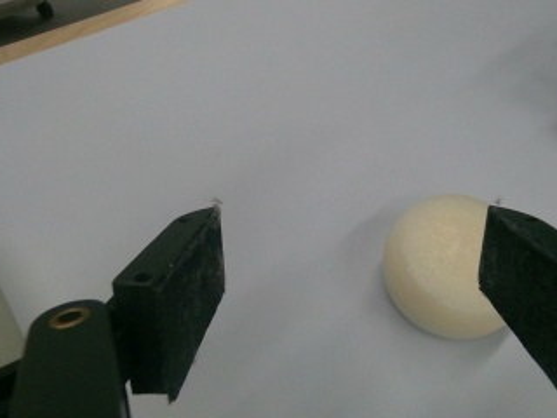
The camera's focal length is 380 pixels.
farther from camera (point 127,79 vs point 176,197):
point 127,79
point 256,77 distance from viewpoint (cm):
29
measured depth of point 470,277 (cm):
15
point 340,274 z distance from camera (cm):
19
